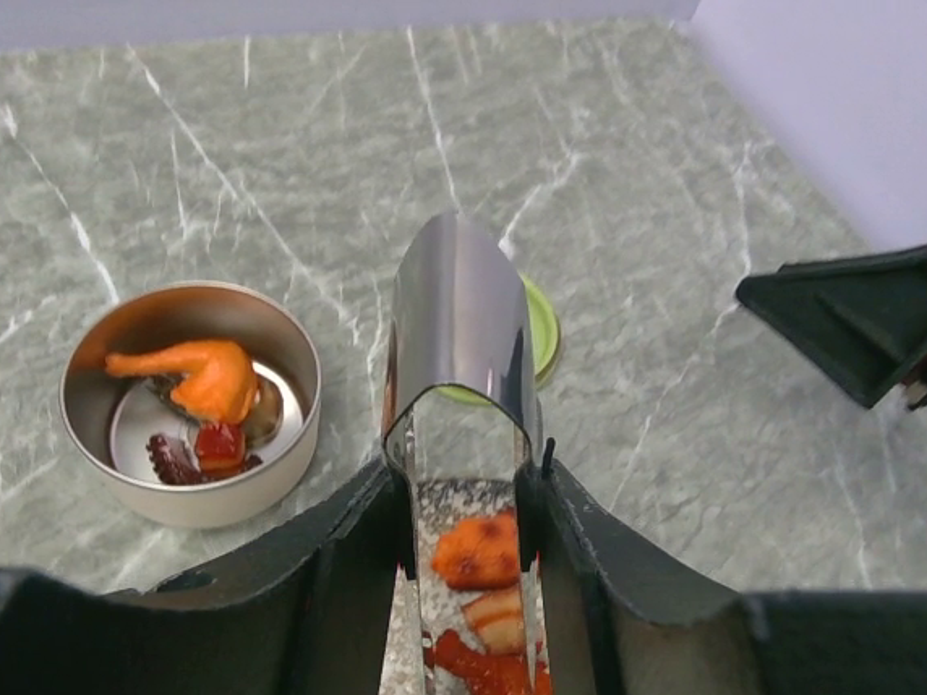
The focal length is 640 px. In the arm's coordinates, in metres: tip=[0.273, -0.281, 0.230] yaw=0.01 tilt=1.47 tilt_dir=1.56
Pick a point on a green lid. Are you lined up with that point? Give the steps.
Green lid: at (546, 331)
Spot straight below the gripper: (367, 648)
Error right in the picture ≈ 0.093 m
Error up in the picture ≈ 0.210 m
Picture right, in the arm's axes = (cos(yaw), sin(yaw)) = (cos(0.01), sin(0.01)) = (1.000, 0.010)
Picture up, in the arm's axes = (-sin(yaw), cos(yaw)) = (-0.010, 1.000)
Move = error right × picture right + error up × picture up = 0.093 × (1.000, 0.010) + 0.210 × (-0.010, 1.000) = (0.091, 0.211) m
Target = tip + move = (0.273, -0.281) + (0.091, 0.211) = (0.364, -0.070) m
Length of the move = √(0.091² + 0.211²) = 0.230 m
Lined up (within 0.02 m)? 0.230 ≥ 0.02, so no
